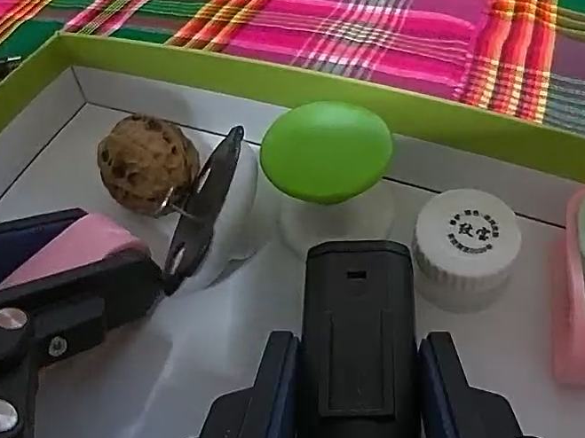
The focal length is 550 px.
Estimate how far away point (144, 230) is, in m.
0.156
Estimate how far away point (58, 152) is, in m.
0.181
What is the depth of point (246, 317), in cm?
13.8
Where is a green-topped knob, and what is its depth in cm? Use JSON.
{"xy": [325, 151], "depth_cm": 13.2}
